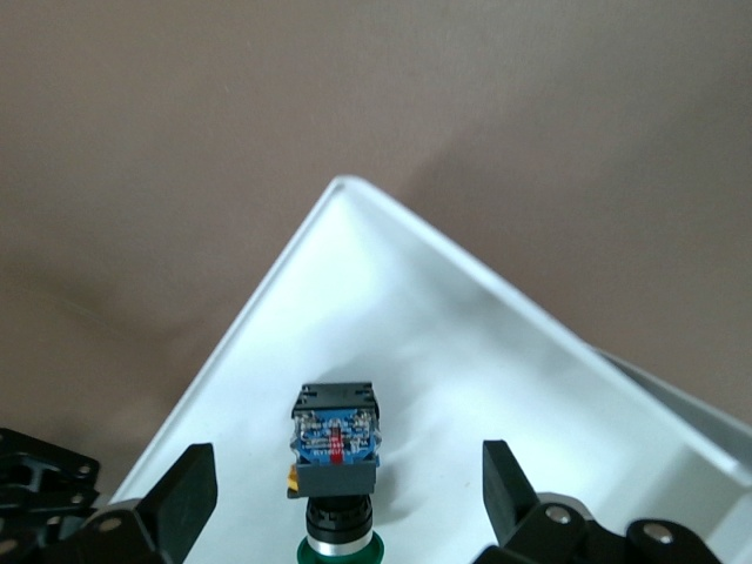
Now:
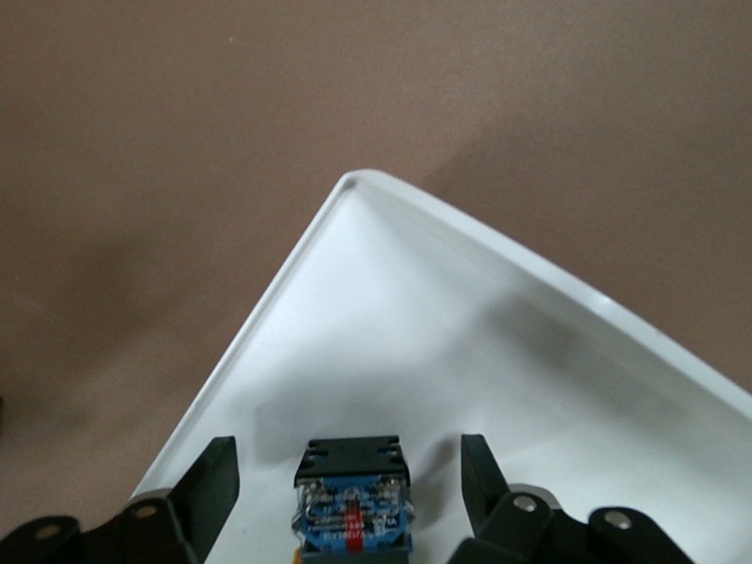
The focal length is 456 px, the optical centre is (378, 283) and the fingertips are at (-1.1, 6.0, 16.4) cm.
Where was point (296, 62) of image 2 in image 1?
[281, 104]
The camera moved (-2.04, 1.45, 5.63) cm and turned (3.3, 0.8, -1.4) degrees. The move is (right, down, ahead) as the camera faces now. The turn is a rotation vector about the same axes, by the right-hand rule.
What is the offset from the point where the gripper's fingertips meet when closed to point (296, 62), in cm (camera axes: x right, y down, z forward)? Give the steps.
In image 1: (281, 104)
Lens distortion: small
Corrected for the turn = (281, 104) rotated by (-3.3, -0.8, 1.4) degrees = (280, 131)
Disparity in y = 131 - 62 = 69 px
Pixels from centre = 131 - 283 = -152 px
Depth = (focal length * move down - pixels from centre * move ahead) / disparity = (456 * 1.45 - (-152) * 5.63) / 69 = (661.2 - (-855.76)) / 69 = 1516.96 / 69 = 22.0 cm
Right of the camera = (x - centre x) * depth / focal length = (296 - 378) * 22.0 / 456 = -4.0 cm
Down from the camera = (y - centre y) * depth / focal length = (62 - 283) * 22.0 / 456 = -10.7 cm
Offset = (right, down, depth) - fingertips = (-4.0, -10.7, 22.0) - (-1.1, 6.0, 16.4) = (-2.9, -16.7, 5.6) cm
If I closed now, would that point be between the fingertips? no
